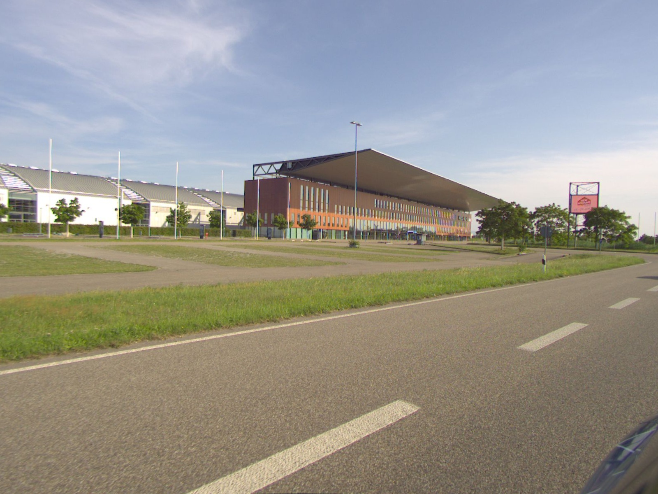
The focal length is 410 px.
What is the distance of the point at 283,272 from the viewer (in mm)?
24470

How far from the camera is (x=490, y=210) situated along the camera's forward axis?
75347 mm

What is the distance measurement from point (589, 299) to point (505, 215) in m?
68.6

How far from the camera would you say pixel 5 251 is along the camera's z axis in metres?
28.6

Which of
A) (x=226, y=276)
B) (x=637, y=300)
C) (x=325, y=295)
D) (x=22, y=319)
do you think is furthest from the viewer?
(x=226, y=276)

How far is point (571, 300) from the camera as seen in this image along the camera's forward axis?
36.9ft

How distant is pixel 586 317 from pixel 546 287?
20.6 feet

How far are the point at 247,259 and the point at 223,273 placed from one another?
996cm

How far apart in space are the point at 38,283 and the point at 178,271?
7050mm

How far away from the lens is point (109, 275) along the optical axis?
63.7ft

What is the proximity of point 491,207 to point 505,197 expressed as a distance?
4.25m

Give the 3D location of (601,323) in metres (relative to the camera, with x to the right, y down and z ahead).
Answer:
(5.10, 1.38, 8.07)

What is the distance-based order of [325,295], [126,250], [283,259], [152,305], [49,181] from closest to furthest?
[152,305]
[325,295]
[283,259]
[126,250]
[49,181]

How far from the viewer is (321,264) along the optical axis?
31.6 metres

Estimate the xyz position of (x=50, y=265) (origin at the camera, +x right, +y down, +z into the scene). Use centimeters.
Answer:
(-1558, 101, 2181)

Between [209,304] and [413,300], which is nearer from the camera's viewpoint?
[209,304]

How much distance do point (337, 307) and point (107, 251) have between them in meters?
30.5

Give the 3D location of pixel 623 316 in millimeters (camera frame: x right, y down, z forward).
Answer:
(6066, 1379, 8899)

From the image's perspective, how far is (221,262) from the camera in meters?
28.5

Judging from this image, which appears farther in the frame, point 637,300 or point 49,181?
point 49,181

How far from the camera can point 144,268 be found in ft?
73.9

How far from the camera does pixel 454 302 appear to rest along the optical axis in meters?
10.5

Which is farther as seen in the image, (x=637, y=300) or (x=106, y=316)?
(x=637, y=300)
